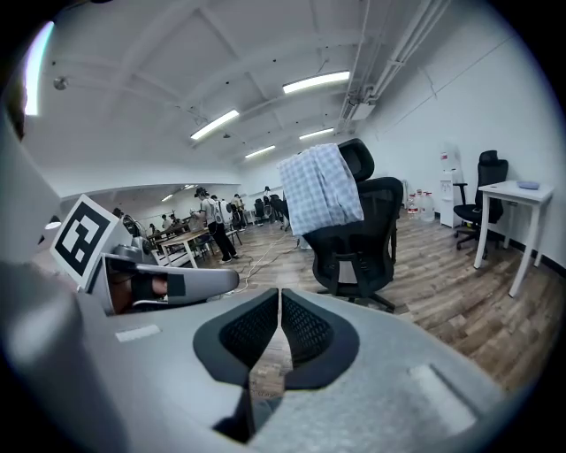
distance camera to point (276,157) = 507.5 cm
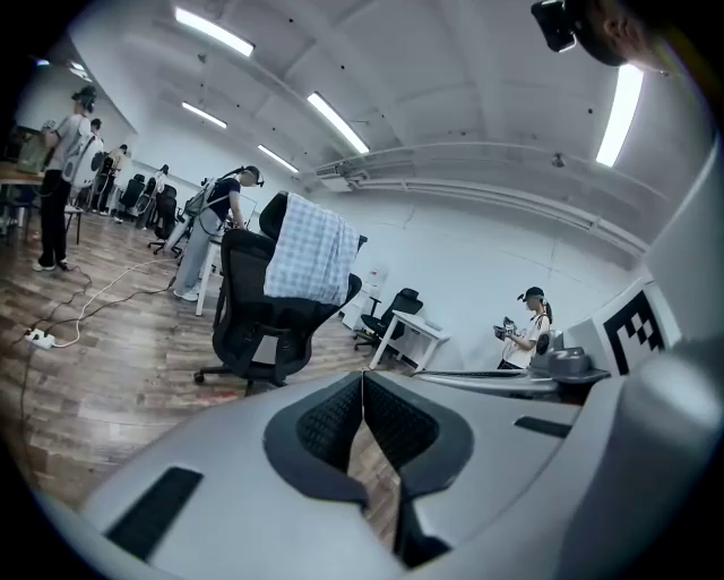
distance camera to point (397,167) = 310.1 cm
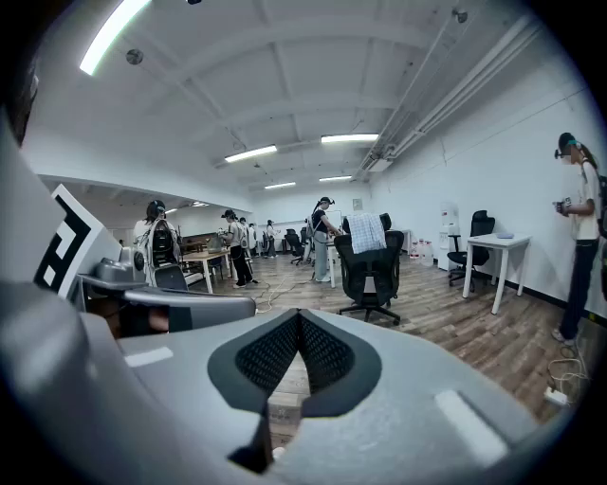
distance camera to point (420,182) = 271.5 cm
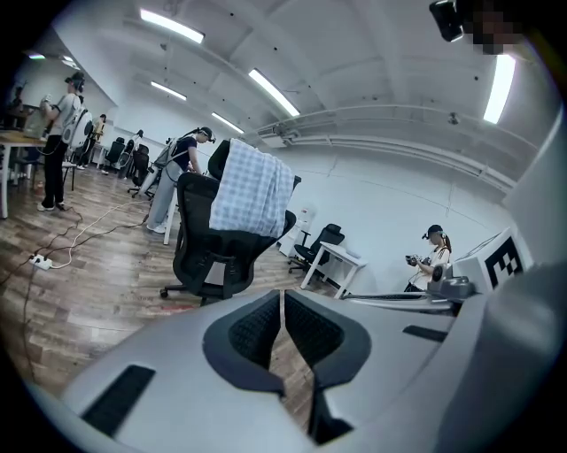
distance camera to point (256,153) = 31.8 cm
